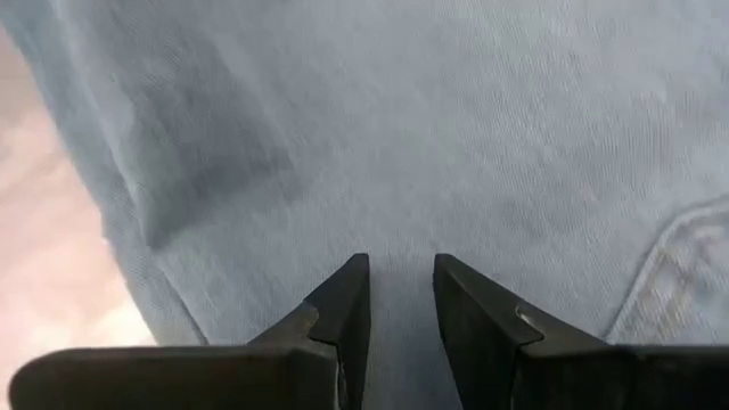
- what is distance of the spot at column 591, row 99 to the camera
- About 130 millimeters
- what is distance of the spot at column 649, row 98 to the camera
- About 130 millimeters
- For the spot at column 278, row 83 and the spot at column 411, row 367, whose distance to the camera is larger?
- The spot at column 278, row 83
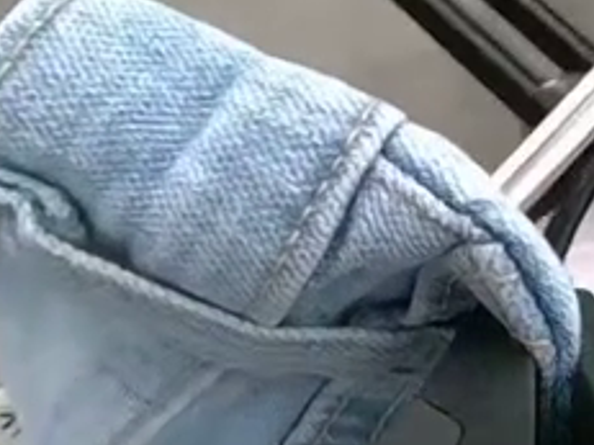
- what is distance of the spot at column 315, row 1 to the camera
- About 1741 millimeters
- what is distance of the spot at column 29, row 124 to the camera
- About 108 millimeters
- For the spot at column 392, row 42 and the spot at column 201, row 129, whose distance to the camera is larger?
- The spot at column 392, row 42
